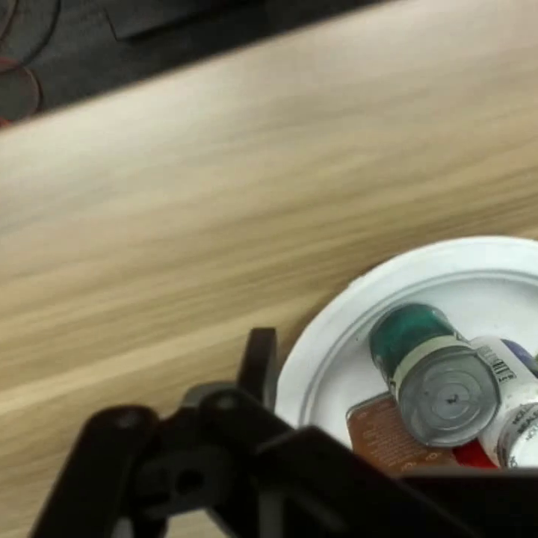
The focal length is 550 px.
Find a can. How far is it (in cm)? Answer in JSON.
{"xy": [439, 378], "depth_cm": 20.8}
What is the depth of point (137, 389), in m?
0.288
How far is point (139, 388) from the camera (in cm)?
28.9
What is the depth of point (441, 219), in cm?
27.8
